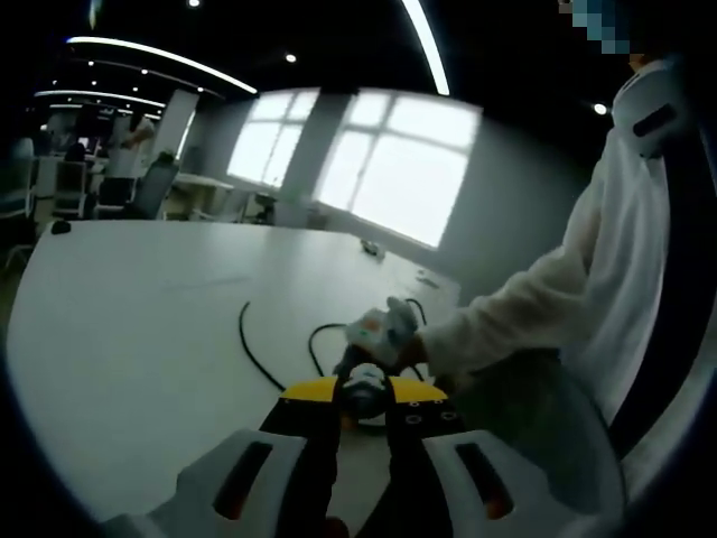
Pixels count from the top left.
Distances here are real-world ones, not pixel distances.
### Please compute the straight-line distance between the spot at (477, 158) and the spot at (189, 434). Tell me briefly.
About 2.74 metres.

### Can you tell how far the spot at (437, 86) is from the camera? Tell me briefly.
It's roughly 1.76 metres from the lens.

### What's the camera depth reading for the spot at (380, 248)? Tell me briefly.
Its depth is about 1.81 metres.

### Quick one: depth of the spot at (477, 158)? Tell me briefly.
Roughly 2.07 metres from the viewpoint.

